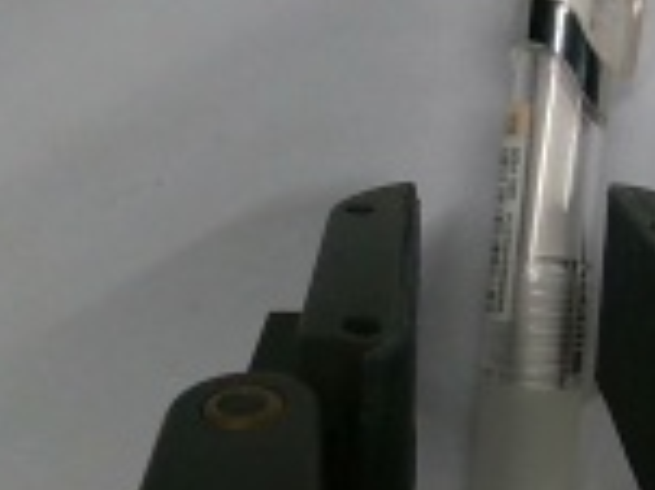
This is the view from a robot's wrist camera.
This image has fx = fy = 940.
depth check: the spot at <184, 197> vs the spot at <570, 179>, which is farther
the spot at <184, 197>
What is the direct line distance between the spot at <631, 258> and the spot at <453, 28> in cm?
about 3.9 centimeters
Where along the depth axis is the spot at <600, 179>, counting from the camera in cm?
about 10.4 centimeters
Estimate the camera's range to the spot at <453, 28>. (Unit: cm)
about 11.3 centimeters
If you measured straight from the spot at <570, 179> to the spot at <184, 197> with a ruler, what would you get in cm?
about 4.7 centimeters
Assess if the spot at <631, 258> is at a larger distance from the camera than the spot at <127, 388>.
no
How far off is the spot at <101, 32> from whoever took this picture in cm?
about 11.8 centimeters
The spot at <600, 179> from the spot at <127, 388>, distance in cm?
about 6.1 centimeters
